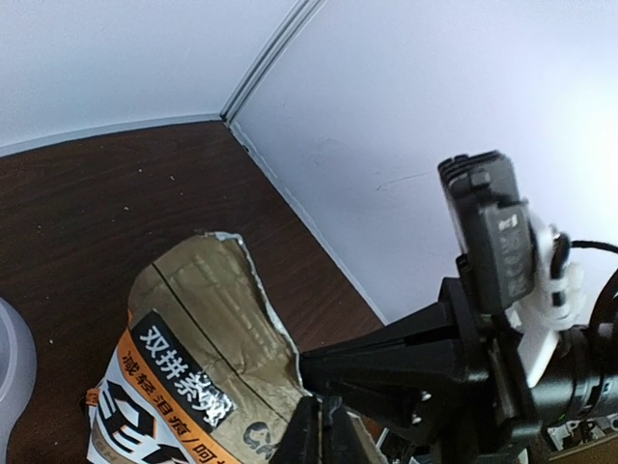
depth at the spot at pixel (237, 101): 707 millimeters
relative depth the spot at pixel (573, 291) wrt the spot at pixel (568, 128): -340 millimeters
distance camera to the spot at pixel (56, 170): 370 millimeters
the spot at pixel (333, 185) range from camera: 687 millimeters
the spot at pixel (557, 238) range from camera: 83 millimeters
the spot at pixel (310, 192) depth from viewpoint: 719 millimeters
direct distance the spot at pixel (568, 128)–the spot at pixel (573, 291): 533 millimeters
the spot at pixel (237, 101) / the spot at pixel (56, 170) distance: 451 millimeters
